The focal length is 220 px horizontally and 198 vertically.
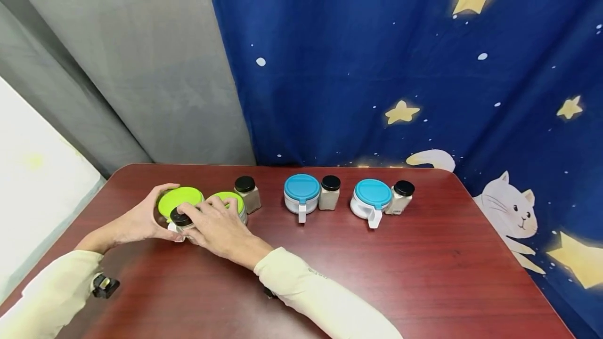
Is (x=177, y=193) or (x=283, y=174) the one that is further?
(x=283, y=174)

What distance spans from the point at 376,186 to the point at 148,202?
0.478 metres

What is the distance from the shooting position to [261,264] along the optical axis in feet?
1.115

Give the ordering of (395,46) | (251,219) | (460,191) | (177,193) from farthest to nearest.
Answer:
(460,191) → (251,219) → (177,193) → (395,46)

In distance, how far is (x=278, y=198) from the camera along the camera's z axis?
0.580 meters

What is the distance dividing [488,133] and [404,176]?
0.231 m

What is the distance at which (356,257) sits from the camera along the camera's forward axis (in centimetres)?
47.3

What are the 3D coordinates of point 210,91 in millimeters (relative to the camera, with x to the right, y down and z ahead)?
(-209, -186, 483)

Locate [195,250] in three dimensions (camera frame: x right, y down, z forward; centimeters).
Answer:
(-23.0, 18.6, 46.0)

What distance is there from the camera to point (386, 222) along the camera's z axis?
1.813 feet

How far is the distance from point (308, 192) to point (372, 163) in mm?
278

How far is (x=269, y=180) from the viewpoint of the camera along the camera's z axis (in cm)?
62.9

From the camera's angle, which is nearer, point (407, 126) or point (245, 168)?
point (407, 126)

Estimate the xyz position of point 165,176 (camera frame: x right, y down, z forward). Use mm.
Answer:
(-399, 23, 626)

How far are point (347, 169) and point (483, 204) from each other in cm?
36.3

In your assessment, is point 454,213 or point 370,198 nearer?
point 370,198

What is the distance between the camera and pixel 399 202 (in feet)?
1.702

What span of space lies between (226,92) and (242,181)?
21.9 centimetres

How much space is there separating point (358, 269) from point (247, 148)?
0.421 meters

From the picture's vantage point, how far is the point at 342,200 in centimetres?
58.9

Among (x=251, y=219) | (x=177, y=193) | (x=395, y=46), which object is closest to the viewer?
(x=395, y=46)

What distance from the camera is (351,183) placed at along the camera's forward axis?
0.616 m

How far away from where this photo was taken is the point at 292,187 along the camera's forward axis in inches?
20.04
